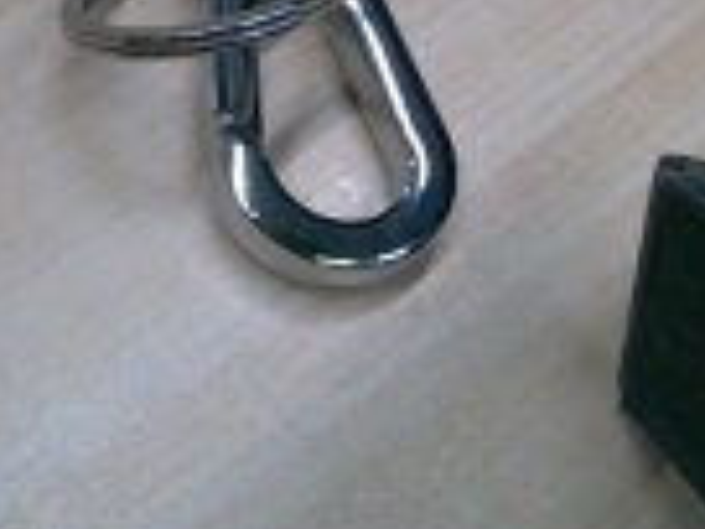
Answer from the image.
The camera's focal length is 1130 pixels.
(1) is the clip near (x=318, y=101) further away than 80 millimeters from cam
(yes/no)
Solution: Yes.
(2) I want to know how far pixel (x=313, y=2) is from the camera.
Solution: 106 millimeters.
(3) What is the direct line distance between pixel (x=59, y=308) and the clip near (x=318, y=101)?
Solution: 35 millimeters.
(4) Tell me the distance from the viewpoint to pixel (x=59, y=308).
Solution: 104 millimeters.
